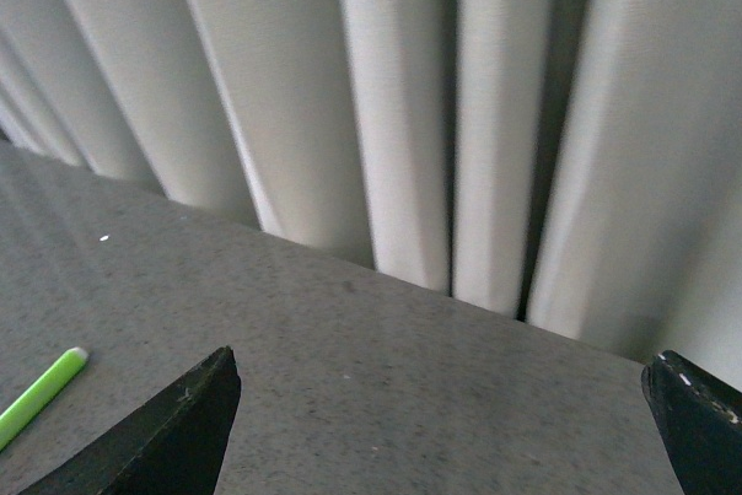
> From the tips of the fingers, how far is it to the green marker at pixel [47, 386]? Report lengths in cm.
Estimated at 36.2cm.
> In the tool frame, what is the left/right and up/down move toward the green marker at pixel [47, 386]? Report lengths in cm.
Go 25.6cm to the left and 18.6cm down.
